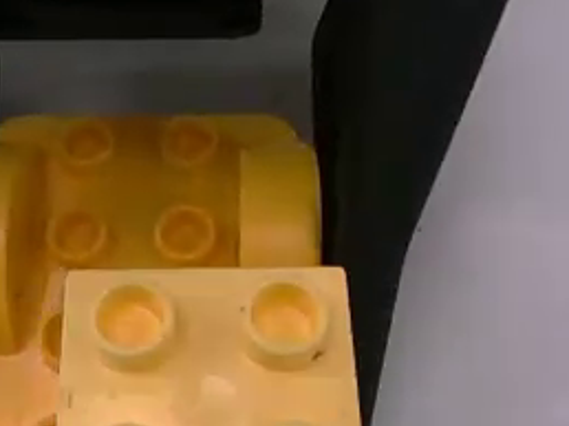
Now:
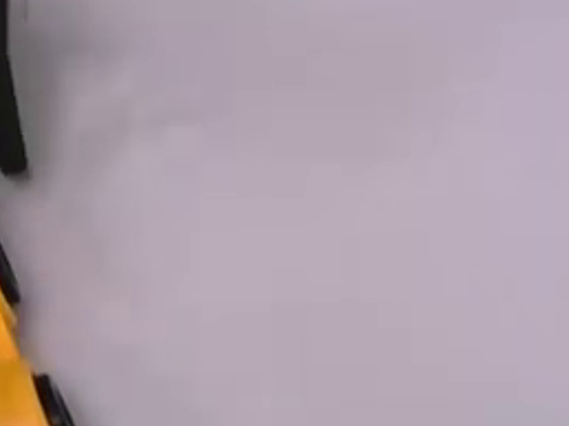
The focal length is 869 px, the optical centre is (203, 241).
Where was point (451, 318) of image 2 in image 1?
out of view
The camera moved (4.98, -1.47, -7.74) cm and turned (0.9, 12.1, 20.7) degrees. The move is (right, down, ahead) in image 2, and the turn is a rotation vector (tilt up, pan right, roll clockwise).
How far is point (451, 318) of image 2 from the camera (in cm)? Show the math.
Same point in image 1: out of view, so can't triangulate
Depth ≈ 21.8 cm
